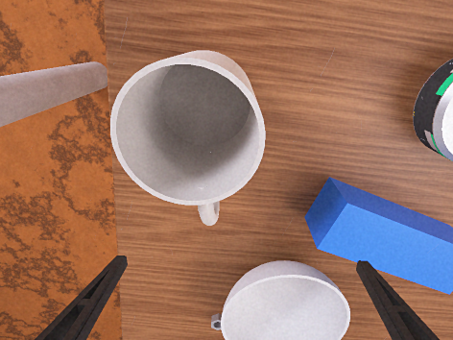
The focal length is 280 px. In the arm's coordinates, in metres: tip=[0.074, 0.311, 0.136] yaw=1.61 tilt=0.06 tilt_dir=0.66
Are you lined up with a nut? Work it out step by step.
Nut: pixel (216, 322)
Spot straight below the gripper: (237, 152)
Error right in the image ≈ -0.024 m
Error up in the image ≈ -0.218 m
Image right, in the arm's axes = (cos(yaw), sin(yaw)) = (cos(1.61), sin(1.61)) = (-0.039, 0.999)
Image up, in the arm's axes = (-sin(yaw), cos(yaw)) = (-0.999, -0.039)
Move = error right × image right + error up × image up = -0.024 × (-0.039, 0.999) + (-0.218) × (-0.999, -0.039) = (0.219, -0.015) m
Goal = tip + move = (0.074, 0.311) + (0.219, -0.015) = (0.293, 0.296) m
Distance to move = √(0.219² + (-0.015)²) = 0.220 m
Lined up (within 0.02 m)? 0.220 ≥ 0.02, so no
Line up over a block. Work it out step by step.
Block: pixel (390, 237)
Spot straight below the gripper: (237, 152)
Error right in the image ≈ 0.127 m
Error up in the image ≈ -0.058 m
Image right, in the arm's axes = (cos(yaw), sin(yaw)) = (cos(1.61), sin(1.61)) = (-0.039, 0.999)
Image up, in the arm's axes = (-sin(yaw), cos(yaw)) = (-0.999, -0.039)
Move = error right × image right + error up × image up = 0.127 × (-0.039, 0.999) + (-0.058) × (-0.999, -0.039) = (0.053, 0.129) m
Goal = tip + move = (0.074, 0.311) + (0.053, 0.129) = (0.127, 0.440) m
Distance to move = √(0.053² + 0.129²) = 0.139 m
Lined up before moving (within 0.02 m)? 0.139 ≥ 0.02, so no
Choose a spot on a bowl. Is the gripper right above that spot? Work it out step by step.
Bowl: pixel (285, 304)
Spot straight below the gripper: (237, 152)
Error right in the image ≈ 0.057 m
Error up in the image ≈ -0.186 m
Image right, in the arm's axes = (cos(yaw), sin(yaw)) = (cos(1.61), sin(1.61)) = (-0.039, 0.999)
Image up, in the arm's axes = (-sin(yaw), cos(yaw)) = (-0.999, -0.039)
Move = error right × image right + error up × image up = 0.057 × (-0.039, 0.999) + (-0.186) × (-0.999, -0.039) = (0.184, 0.064) m
Goal = tip + move = (0.074, 0.311) + (0.184, 0.064) = (0.258, 0.375) m
Distance to move = √(0.184² + 0.064²) = 0.195 m
Lined up (within 0.02 m)? 0.195 ≥ 0.02, so no
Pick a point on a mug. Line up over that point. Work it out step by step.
Mug: pixel (189, 130)
Spot straight below the gripper: (237, 152)
Error right in the image ≈ -0.040 m
Error up in the image ≈ 0.022 m
Image right, in the arm's axes = (cos(yaw), sin(yaw)) = (cos(1.61), sin(1.61)) = (-0.039, 0.999)
Image up, in the arm's axes = (-sin(yaw), cos(yaw)) = (-0.999, -0.039)
Move = error right × image right + error up × image up = -0.040 × (-0.039, 0.999) + 0.022 × (-0.999, -0.039) = (-0.020, -0.041) m
Goal = tip + move = (0.074, 0.311) + (-0.020, -0.041) = (0.054, 0.270) m
Distance to move = √((-0.020)² + (-0.041)²) = 0.046 m
Lined up before moving (within 0.02 m)? 0.046 ≥ 0.02, so no
